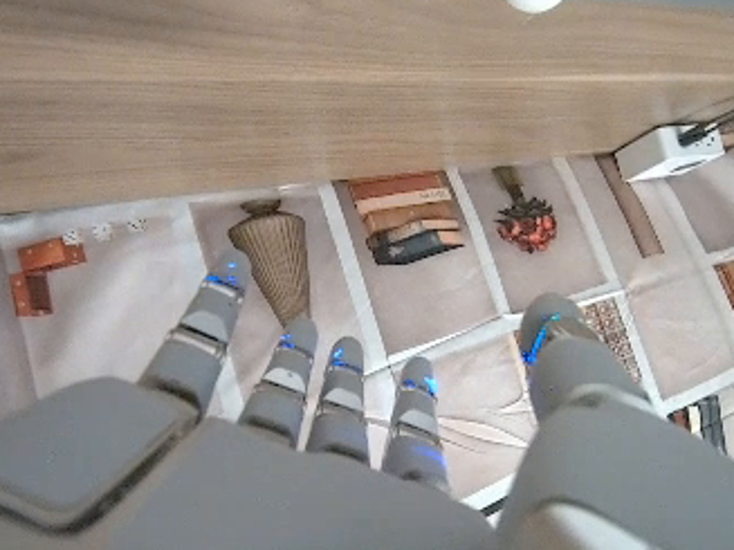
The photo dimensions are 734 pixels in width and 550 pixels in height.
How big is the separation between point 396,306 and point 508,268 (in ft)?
0.530

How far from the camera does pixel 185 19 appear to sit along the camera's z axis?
28.2 centimetres

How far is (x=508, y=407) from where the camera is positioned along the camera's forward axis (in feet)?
1.807

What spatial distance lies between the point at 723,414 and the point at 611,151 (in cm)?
37.5

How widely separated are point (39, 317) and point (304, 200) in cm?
25.7

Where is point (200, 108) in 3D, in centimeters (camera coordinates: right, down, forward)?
(-11.5, -10.4, 36.2)

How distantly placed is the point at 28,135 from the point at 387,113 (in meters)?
0.262

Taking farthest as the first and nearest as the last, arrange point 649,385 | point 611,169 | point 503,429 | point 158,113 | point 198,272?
point 611,169
point 649,385
point 503,429
point 198,272
point 158,113

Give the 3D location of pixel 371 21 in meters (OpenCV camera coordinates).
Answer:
(0.003, -0.142, 0.328)

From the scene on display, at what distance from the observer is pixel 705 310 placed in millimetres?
714

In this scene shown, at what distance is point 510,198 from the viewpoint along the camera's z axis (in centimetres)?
64.2

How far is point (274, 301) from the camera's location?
485 mm

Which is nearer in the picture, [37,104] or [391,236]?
[37,104]

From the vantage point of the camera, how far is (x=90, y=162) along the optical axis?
381mm

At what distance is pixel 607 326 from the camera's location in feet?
2.087

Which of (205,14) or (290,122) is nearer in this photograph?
(205,14)

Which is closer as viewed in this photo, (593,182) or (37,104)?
(37,104)

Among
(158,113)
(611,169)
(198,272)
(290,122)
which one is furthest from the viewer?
(611,169)

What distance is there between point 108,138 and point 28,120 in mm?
50

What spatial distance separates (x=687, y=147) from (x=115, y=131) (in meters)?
0.719

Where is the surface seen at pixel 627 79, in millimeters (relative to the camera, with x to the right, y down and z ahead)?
(264, -179, 529)

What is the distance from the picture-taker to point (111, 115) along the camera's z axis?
13.28 inches

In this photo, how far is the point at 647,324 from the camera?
2.176ft
